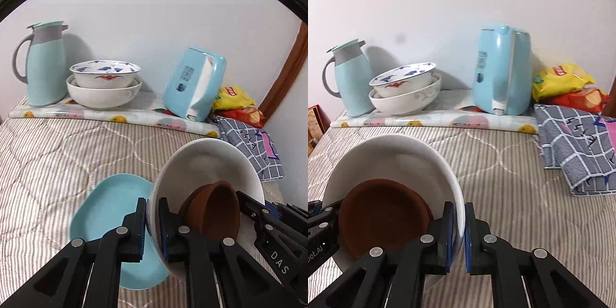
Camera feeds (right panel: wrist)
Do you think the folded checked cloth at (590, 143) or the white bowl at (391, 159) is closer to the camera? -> white bowl
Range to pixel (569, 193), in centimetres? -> 23.9
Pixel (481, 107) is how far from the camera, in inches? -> 14.9
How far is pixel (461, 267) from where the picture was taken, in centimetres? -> 18.1
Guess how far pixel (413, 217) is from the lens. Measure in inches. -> 4.2
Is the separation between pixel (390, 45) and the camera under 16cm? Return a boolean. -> false
